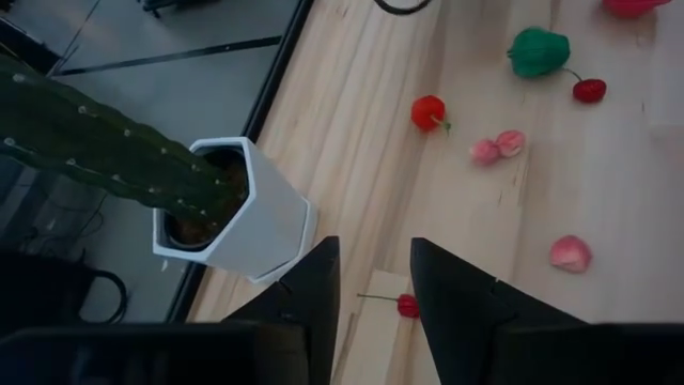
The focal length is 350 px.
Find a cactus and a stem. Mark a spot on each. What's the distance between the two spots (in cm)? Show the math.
Cactus: at (67, 135), depth ~ 22.5 cm
Stem: at (378, 297), depth ~ 36.3 cm
Difference in the image plane ~ 26.2 cm
Depth difference = 36.3 - 22.5 = 13.8 cm
Straight-line distance = sqrt(difference in the image plane**2 + depth difference**2) = sqrt(26.2**2 + 13.8**2) = 29.6 cm
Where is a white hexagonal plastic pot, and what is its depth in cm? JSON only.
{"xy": [260, 246], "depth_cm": 35.4}
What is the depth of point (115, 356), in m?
0.035
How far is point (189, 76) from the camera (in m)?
2.432
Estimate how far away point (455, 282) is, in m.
0.074
